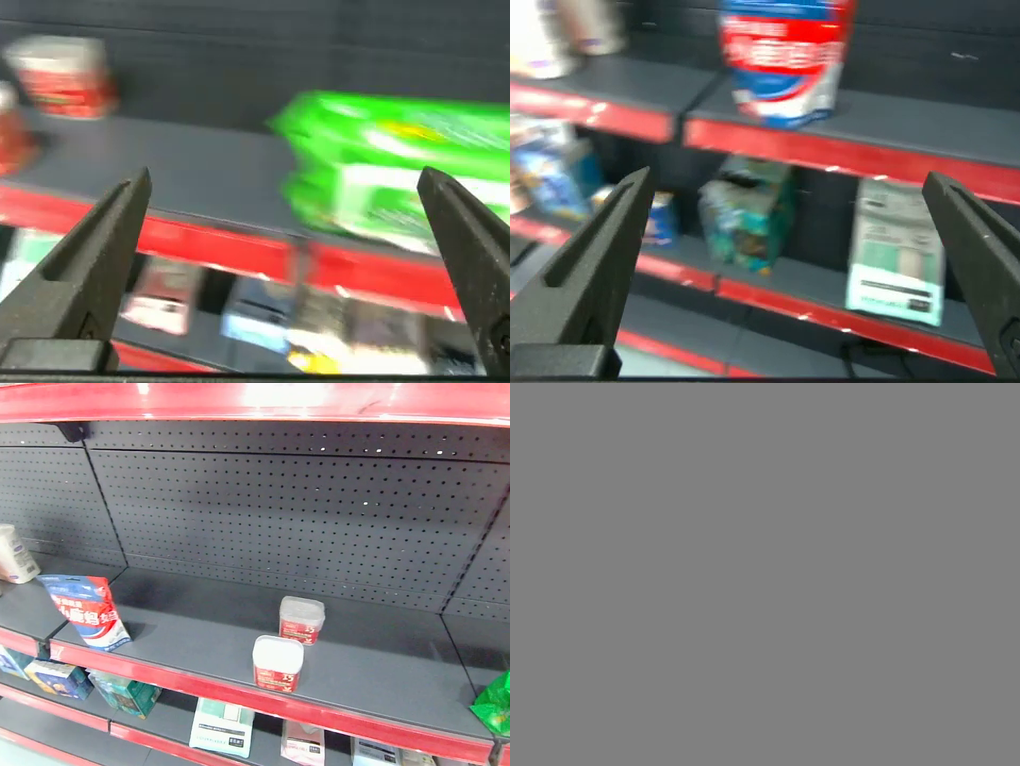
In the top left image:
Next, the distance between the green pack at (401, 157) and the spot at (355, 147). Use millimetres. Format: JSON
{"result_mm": 29}
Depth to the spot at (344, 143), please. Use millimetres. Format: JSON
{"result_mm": 222}
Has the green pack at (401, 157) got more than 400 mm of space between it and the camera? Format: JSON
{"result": false}
